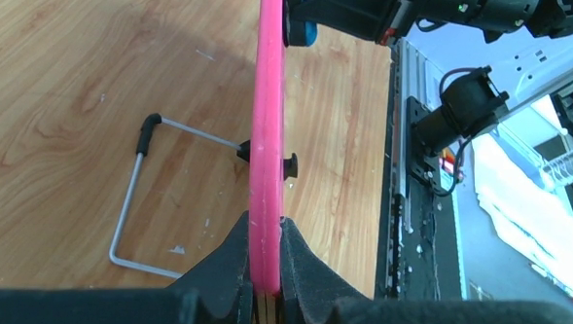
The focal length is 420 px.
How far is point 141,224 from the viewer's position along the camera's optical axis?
34.5cm

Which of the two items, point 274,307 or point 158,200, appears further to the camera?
point 158,200

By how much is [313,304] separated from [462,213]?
675 mm

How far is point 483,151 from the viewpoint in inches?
34.20

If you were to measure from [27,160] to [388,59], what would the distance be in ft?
2.213

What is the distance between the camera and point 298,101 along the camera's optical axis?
0.571 m

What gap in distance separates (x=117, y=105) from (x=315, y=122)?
0.270 meters

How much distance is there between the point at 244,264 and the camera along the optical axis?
9.6 centimetres

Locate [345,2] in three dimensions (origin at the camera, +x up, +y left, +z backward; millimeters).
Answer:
(141, -52, -376)

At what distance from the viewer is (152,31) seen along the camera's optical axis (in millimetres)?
468

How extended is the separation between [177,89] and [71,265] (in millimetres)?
218

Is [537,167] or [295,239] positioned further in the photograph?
[537,167]

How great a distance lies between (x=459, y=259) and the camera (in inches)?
23.98

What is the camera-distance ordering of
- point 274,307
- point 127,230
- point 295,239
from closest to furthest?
point 274,307 → point 295,239 → point 127,230

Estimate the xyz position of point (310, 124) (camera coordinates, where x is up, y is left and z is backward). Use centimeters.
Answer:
(5.0, -3.2, -56.1)

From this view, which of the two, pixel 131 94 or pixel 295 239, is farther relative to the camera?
pixel 131 94

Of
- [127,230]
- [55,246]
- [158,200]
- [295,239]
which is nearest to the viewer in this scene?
[295,239]

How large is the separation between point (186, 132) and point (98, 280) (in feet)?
0.567

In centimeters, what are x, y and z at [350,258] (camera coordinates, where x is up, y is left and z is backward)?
(-11.0, -7.3, -47.8)

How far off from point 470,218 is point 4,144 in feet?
2.140

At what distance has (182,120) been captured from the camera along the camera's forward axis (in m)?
0.430

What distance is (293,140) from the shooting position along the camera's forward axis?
522mm

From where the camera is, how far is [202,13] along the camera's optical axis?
543 mm
